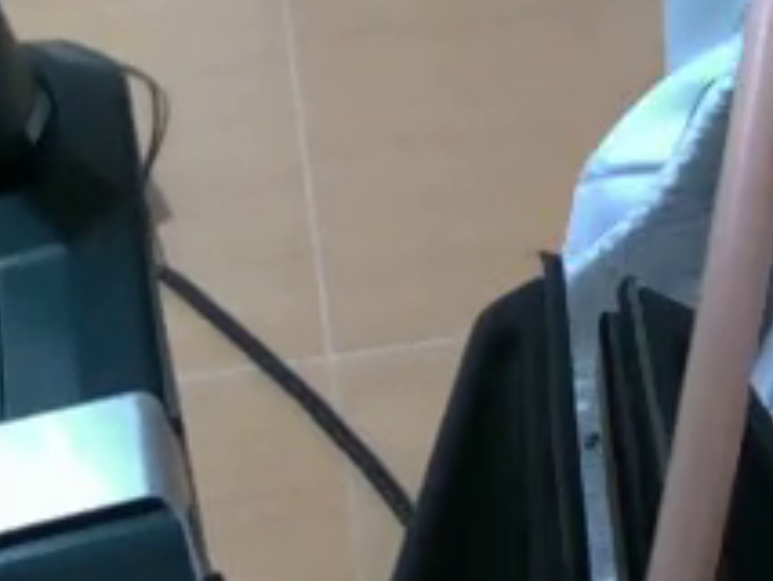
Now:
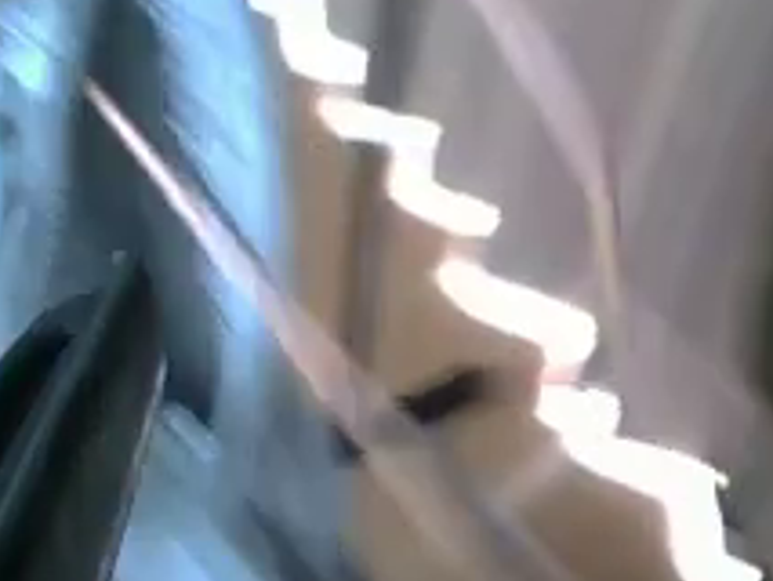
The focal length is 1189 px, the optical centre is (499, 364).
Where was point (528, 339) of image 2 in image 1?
out of view
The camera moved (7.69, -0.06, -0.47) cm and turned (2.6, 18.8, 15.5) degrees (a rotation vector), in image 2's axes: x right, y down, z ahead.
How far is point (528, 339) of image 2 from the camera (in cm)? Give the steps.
Same point in image 1: out of view, so can't triangulate
Depth by eye ~ 122.5 cm
